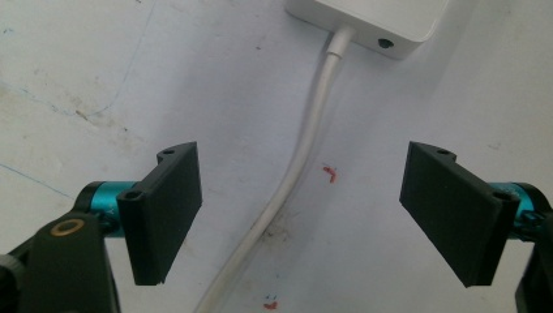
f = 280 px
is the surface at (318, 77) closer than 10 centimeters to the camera No
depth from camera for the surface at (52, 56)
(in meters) Around 0.193 meters
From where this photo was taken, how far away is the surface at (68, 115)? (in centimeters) Around 19.4 centimeters
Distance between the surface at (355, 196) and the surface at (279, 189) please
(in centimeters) Around 4.9 centimeters
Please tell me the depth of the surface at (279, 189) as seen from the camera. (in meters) Around 0.183 meters
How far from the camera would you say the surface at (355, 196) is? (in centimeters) Around 18.1 centimeters
